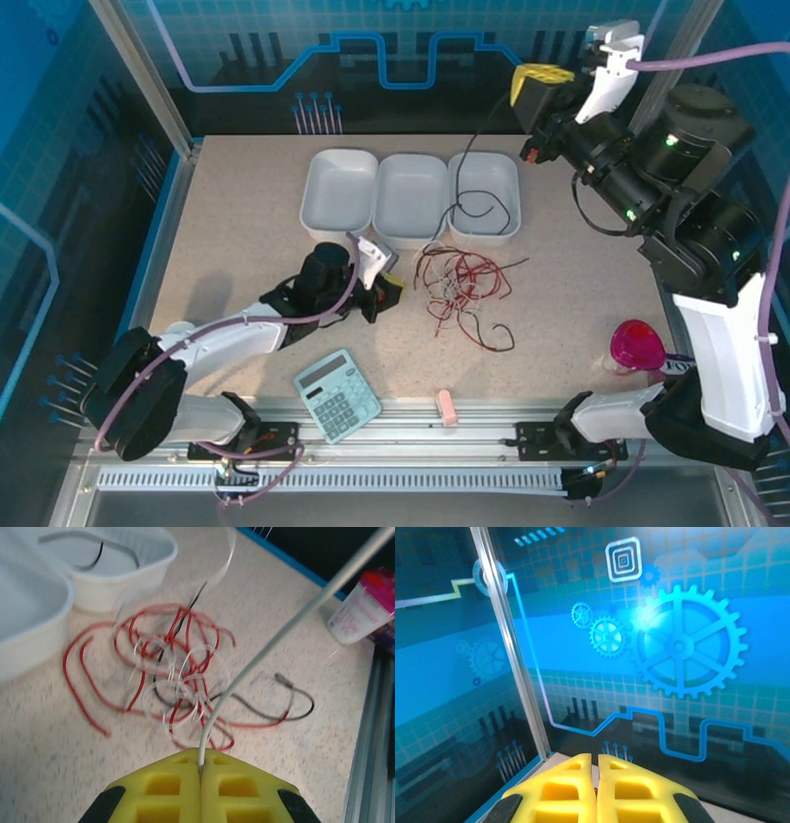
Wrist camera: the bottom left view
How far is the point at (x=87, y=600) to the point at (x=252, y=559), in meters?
0.374 m.
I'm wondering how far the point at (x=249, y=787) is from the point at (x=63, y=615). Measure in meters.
0.204 m.
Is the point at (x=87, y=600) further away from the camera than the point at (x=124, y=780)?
Yep.
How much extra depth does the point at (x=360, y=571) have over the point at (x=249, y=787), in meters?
0.473 m.
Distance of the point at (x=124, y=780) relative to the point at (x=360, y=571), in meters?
0.672 m.
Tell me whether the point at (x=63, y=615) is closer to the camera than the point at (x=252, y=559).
Yep.
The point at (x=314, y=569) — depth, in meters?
0.588 m.
